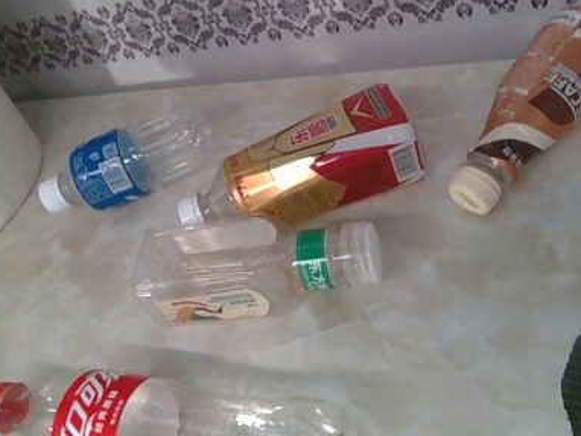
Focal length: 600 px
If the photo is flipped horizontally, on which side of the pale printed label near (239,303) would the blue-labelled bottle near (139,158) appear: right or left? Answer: Right.
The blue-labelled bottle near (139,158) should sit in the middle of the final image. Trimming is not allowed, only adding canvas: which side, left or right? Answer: Left.
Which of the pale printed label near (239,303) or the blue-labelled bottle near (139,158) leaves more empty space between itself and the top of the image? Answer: The pale printed label.
